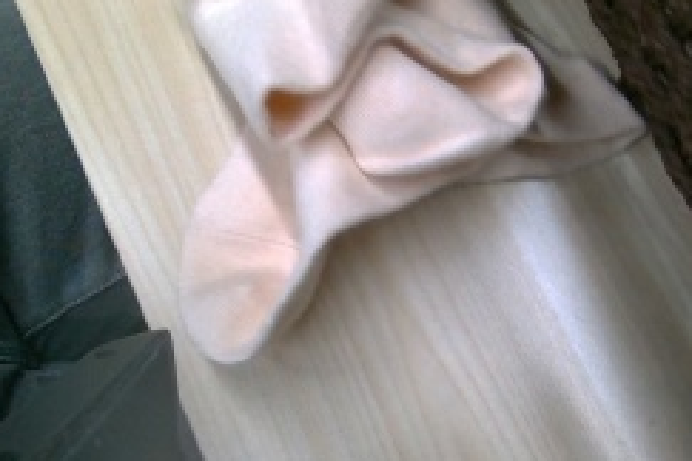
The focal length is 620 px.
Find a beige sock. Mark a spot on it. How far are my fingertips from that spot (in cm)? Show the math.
Where the fingertips would meet: pixel (435, 354), depth ≈ 11.2 cm
Beige sock: pixel (402, 103), depth ≈ 16.1 cm
Forward = object depth − fingertip depth = 16.1 − 11.2 = 4.9 cm
Right of the fingertips ≈ -0.4 cm
Down from the fingertips ≈ -6.2 cm
Total distance = √(forward² + right² + down²) = √(4.9² + (-0.4)² + (-6.2)²) = 7.9 cm
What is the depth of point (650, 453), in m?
0.16
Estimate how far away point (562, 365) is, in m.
0.17
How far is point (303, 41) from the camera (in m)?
0.16
